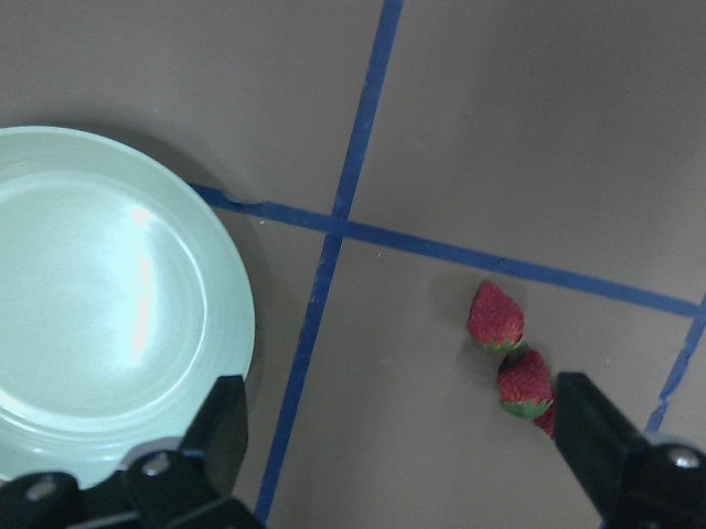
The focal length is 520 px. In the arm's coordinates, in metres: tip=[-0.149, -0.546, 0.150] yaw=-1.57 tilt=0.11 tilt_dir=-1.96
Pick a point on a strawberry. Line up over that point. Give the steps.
Strawberry: at (496, 319)
Spot straight below the gripper: (362, 269)
Offset right in the picture: about 0.072 m
Offset up in the picture: about -0.024 m
Picture right, in the arm's axes = (cos(yaw), sin(yaw)) = (cos(-1.57), sin(-1.57)) = (0.001, -1.000)
Picture up, in the arm's axes = (-sin(yaw), cos(yaw)) = (1.000, 0.001)
Move = offset right * picture right + offset up * picture up = 0.072 * (0.001, -1.000) + (-0.024) * (1.000, 0.001) = (-0.024, -0.072) m
Goal = tip + move = (-0.149, -0.546) + (-0.024, -0.072) = (-0.173, -0.618) m
Length of the move = sqrt((-0.024)^2 + (-0.072)^2) = 0.076 m
Lined up before moving (within 0.02 m)? 0.076 >= 0.02, so no
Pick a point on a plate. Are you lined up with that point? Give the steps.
Plate: at (126, 297)
Spot straight below the gripper: (362, 269)
Offset right in the picture: about -0.130 m
Offset up in the picture: about -0.009 m
Picture right, in the arm's axes = (cos(yaw), sin(yaw)) = (cos(-1.57), sin(-1.57)) = (0.001, -1.000)
Picture up, in the arm's axes = (-sin(yaw), cos(yaw)) = (1.000, 0.001)
Move = offset right * picture right + offset up * picture up = -0.130 * (0.001, -1.000) + (-0.009) * (1.000, 0.001) = (-0.009, 0.130) m
Goal = tip + move = (-0.149, -0.546) + (-0.009, 0.130) = (-0.158, -0.416) m
Length of the move = sqrt((-0.009)^2 + 0.130^2) = 0.130 m
Lined up (within 0.02 m)? 0.130 >= 0.02, so no
